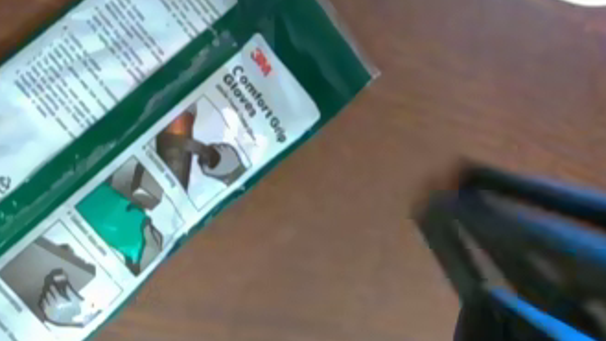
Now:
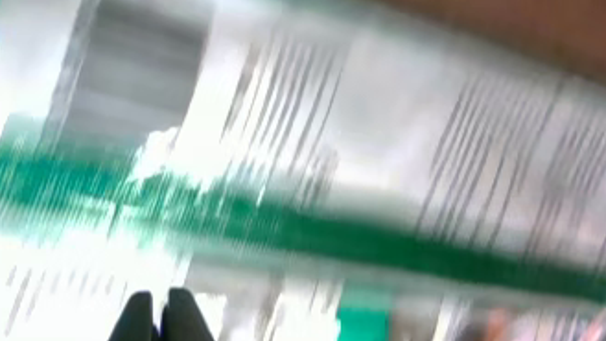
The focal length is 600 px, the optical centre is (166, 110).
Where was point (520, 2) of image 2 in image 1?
[264, 214]
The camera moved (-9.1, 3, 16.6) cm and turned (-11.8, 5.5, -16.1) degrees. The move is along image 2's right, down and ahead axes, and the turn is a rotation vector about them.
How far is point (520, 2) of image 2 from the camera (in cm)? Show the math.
Match in image 1: (264, 214)
Lens distortion: small
With the camera's turn undone = (264, 214) rotated by (11.8, -5.5, 16.1) degrees = (190, 105)
Disparity in x = 190 - 520 = -330 px
Pixels from centre = 190 - 166 = 24 px
Depth = (focal length × move right - pixels from centre × move ahead) / disparity = (600 × (-9.1) - 24 × 16.6) / (-330) = (-5460 - 398.4) / (-330) = -5858.4 / (-330) = 17.8 cm
